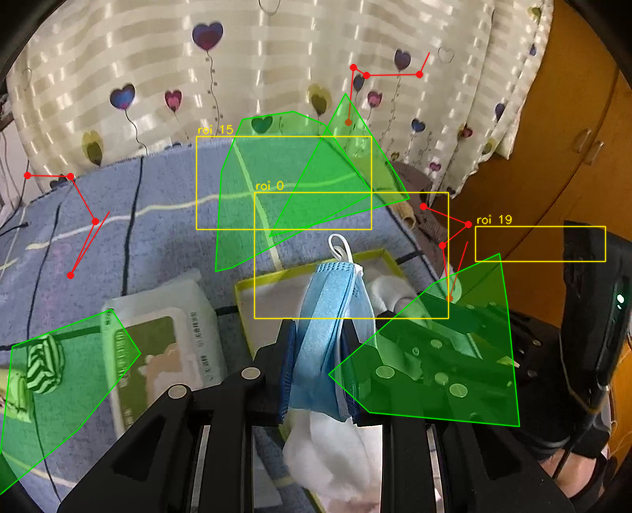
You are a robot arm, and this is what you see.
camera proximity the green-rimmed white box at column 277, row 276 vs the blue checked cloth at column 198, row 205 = green-rimmed white box
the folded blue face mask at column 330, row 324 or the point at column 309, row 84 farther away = point at column 309, row 84
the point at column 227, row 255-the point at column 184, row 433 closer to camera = point at column 184, row 433
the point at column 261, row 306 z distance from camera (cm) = 19.3
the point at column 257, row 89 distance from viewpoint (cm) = 36.7
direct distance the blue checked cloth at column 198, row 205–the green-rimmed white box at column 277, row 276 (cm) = 15.8
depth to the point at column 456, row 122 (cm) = 55.2
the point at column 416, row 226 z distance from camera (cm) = 64.4
